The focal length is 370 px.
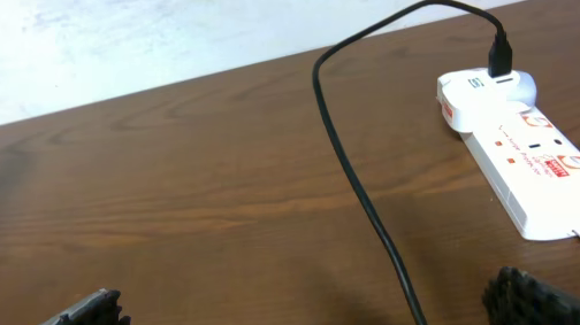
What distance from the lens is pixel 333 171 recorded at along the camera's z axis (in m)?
0.36

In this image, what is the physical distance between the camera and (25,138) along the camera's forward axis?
0.62m

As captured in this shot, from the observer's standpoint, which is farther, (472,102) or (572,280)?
(472,102)

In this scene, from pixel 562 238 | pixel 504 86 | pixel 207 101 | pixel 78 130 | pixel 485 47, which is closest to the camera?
pixel 562 238

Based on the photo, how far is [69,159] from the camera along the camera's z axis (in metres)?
0.52

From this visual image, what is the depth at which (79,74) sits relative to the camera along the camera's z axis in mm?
627

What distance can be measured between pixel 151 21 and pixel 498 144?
19.96 inches

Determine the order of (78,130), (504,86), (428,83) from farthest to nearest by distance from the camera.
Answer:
(78,130) > (428,83) > (504,86)

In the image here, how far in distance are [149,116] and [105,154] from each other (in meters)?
0.09

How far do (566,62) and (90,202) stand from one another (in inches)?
21.62

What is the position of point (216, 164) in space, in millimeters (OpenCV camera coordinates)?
(-82, 3, 419)

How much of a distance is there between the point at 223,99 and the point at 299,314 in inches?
14.26

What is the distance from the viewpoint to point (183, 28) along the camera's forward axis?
578mm

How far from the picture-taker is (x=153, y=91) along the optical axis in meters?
0.63

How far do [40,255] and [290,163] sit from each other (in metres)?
0.27

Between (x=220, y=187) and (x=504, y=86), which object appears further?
(x=220, y=187)

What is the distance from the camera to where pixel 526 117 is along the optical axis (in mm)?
310

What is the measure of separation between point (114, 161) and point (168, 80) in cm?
20.4

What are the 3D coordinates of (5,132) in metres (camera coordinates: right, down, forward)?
(-0.503, -0.053, 0.658)

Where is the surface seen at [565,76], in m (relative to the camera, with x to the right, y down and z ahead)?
(0.285, -0.089, 0.385)

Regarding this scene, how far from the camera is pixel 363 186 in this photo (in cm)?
33.2

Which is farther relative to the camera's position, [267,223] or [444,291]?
[267,223]

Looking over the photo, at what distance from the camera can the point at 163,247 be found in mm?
339
